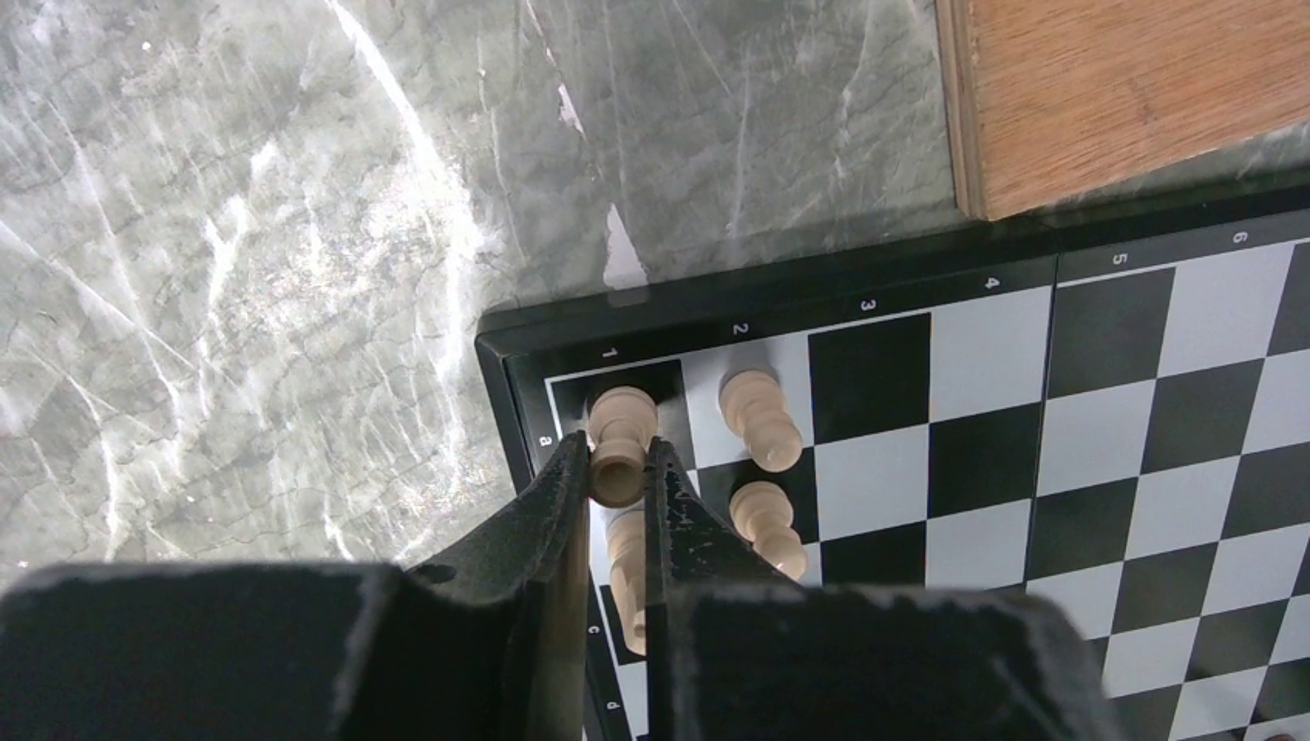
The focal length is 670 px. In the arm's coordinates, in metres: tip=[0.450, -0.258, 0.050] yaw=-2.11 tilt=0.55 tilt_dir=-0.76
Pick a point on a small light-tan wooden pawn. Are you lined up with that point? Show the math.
Small light-tan wooden pawn: pixel (753, 402)
Spot straight below the gripper: (614, 395)
Gap right in the picture ≈ 0.030 m
Gap up in the picture ≈ 0.008 m
Picture right, in the arm's axes = (cos(yaw), sin(yaw)) = (cos(-2.11), sin(-2.11)) = (-0.513, -0.858)
Picture up, in the arm's axes = (-sin(yaw), cos(yaw)) = (0.858, -0.513)
Move = gap right * picture right + gap up * picture up = 0.030 * (-0.513, -0.858) + 0.008 * (0.858, -0.513) = (-0.009, -0.030) m
Target = tip + move = (0.450, -0.258) + (-0.009, -0.030) = (0.441, -0.288) m
Distance to move = sqrt((-0.009)^2 + (-0.030)^2) = 0.031 m
Lined up (within 0.02 m)? 0.031 >= 0.02, so no
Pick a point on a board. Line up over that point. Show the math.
Board: pixel (1048, 389)
Spot straight below the gripper: (614, 395)
Gap right in the picture ≈ 0.114 m
Gap up in the picture ≈ 0.004 m
Picture right, in the arm's axes = (cos(yaw), sin(yaw)) = (cos(-2.11), sin(-2.11)) = (-0.513, -0.858)
Picture up, in the arm's axes = (-sin(yaw), cos(yaw)) = (0.858, -0.513)
Move = gap right * picture right + gap up * picture up = 0.114 * (-0.513, -0.858) + 0.004 * (0.858, -0.513) = (-0.055, -0.100) m
Target = tip + move = (0.450, -0.258) + (-0.055, -0.100) = (0.395, -0.358) m
Distance to move = sqrt((-0.055)^2 + (-0.100)^2) = 0.114 m
Lined up before moving (within 0.02 m)? 0.114 >= 0.02, so no
